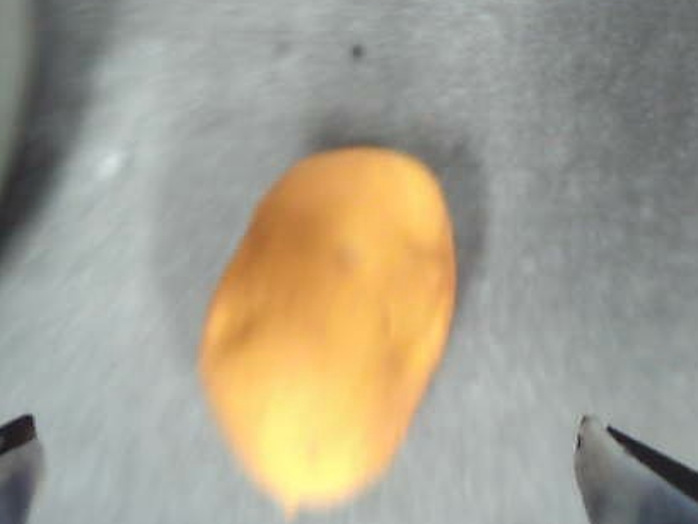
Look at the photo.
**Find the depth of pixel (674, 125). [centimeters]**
23.6 centimeters.

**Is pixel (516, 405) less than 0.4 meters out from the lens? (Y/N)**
Y.

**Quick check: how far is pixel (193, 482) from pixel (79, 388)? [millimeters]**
49 millimeters.

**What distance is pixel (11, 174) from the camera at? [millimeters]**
257 millimeters.

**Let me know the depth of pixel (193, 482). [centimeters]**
24.0 centimeters.

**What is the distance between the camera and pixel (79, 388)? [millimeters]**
247 millimeters.

